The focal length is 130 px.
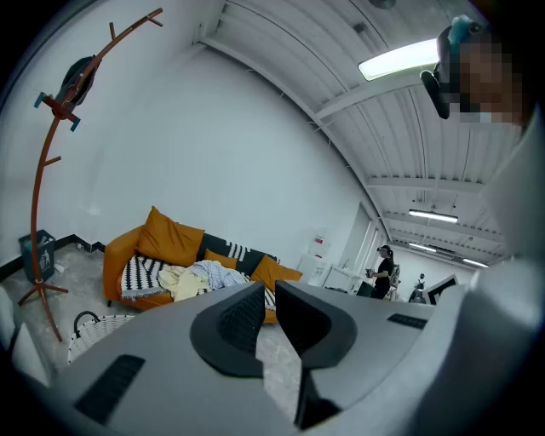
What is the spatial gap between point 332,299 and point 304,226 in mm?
1918

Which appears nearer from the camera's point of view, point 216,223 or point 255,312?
point 255,312

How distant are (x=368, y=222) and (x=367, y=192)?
4.677ft

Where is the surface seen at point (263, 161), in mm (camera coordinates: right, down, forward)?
(-70, -685, 1456)

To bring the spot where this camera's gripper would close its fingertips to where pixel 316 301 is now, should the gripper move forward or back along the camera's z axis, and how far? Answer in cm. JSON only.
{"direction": "back", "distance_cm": 4.0}

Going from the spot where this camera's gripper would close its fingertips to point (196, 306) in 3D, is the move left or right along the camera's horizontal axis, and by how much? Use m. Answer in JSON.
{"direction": "left", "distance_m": 0.051}

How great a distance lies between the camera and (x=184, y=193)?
43.27 inches

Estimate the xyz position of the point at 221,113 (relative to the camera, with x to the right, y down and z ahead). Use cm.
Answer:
(-51.7, -114.5, 112.2)

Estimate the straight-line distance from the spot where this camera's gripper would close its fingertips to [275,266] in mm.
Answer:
1408

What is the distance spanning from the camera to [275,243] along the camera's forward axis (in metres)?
1.705

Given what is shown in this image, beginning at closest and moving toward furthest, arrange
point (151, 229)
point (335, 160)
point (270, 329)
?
point (151, 229), point (270, 329), point (335, 160)

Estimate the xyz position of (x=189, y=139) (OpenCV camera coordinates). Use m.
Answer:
(-0.786, -0.784, 1.028)

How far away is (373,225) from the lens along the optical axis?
12.270 ft

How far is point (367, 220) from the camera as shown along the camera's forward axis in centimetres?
348.9

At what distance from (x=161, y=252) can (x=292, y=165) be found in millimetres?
1729

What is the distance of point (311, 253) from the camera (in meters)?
1.950

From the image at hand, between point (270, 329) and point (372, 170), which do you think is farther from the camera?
point (372, 170)

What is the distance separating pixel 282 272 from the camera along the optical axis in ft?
4.481

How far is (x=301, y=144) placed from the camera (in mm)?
1690

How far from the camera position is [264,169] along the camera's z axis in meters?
1.477

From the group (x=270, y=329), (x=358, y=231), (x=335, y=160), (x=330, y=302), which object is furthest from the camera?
(x=358, y=231)

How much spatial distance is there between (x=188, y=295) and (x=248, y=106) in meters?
1.929

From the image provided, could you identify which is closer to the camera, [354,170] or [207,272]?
[207,272]

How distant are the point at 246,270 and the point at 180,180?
46.63 inches

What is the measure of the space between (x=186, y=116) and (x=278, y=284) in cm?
162.4

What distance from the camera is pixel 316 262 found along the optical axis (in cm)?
175.1

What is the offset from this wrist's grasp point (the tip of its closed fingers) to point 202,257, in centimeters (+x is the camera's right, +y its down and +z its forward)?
(-65.4, 32.2, 102.0)
